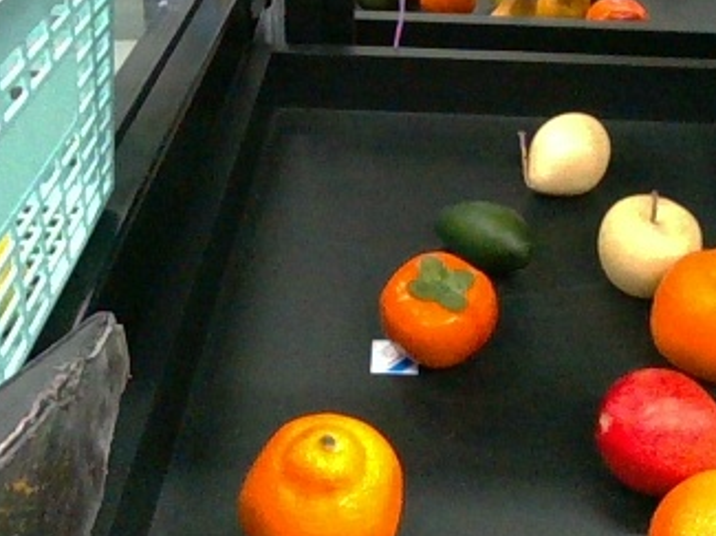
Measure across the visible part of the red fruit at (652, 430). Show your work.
Real span ≈ 8.0 cm
Opposite edges: (602, 457), (713, 399)
Span in the image = √((713 - 602)² + (457 - 399)²) = 125 px
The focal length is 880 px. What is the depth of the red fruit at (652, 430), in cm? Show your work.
Depth = focal length · real span / span in the image = 880 · 8.0 / 125 = 56.3 cm
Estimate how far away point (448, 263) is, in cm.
66.2
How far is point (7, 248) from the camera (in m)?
0.389
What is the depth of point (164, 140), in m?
0.638
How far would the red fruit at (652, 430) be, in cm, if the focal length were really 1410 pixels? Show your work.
Depth = focal length · real span / span in the image = 1410 · 8.0 / 125 = 90.2 cm
